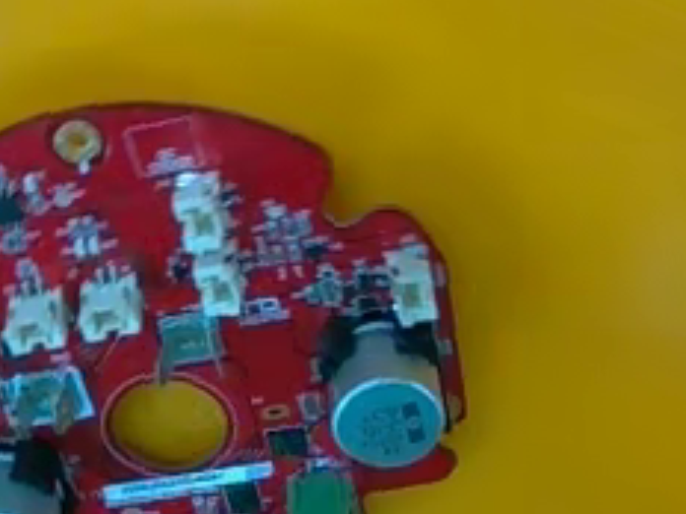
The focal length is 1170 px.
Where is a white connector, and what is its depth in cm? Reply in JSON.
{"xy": [412, 288], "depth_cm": 16.3}
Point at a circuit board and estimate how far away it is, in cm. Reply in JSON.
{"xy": [34, 282], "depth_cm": 16.7}
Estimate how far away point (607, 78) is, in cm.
16.3
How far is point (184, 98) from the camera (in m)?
0.167
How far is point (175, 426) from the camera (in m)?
0.185
